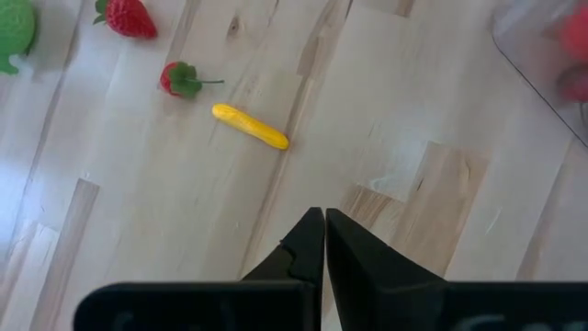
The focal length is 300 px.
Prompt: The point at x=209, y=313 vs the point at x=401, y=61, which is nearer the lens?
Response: the point at x=209, y=313

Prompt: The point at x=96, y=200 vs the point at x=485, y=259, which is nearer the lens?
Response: the point at x=485, y=259

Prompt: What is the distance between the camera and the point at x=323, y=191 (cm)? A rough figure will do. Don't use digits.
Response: twenty-three centimetres

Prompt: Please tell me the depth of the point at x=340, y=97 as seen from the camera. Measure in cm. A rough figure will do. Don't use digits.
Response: twenty-three centimetres

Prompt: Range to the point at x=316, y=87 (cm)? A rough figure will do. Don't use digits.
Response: twenty-three centimetres

